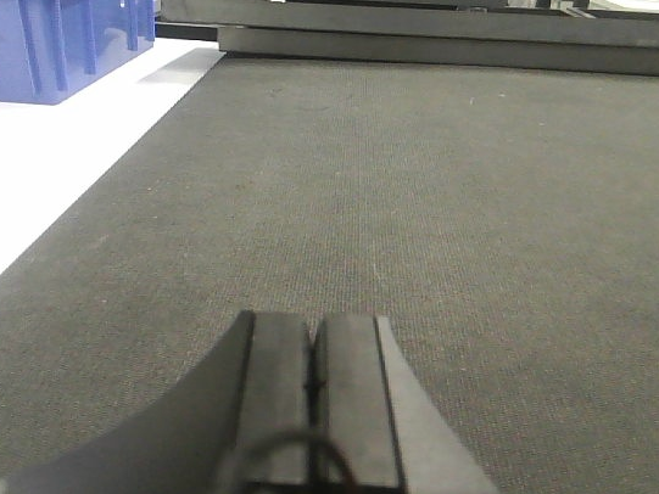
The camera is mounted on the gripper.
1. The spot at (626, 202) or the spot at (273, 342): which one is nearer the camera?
the spot at (273, 342)
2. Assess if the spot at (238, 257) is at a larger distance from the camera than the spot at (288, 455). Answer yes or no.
yes
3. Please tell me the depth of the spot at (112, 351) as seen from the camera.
31.4 cm
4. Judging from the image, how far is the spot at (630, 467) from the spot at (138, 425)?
25.1 cm
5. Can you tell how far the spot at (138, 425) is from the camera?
7.9 cm
